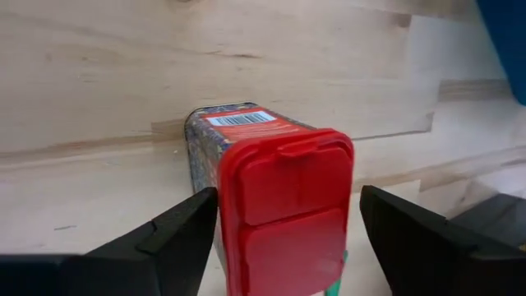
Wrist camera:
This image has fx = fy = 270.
Q: Say how far the tool tip is from the red flip lid near <279, 197>. Give it in m.
A: 0.030
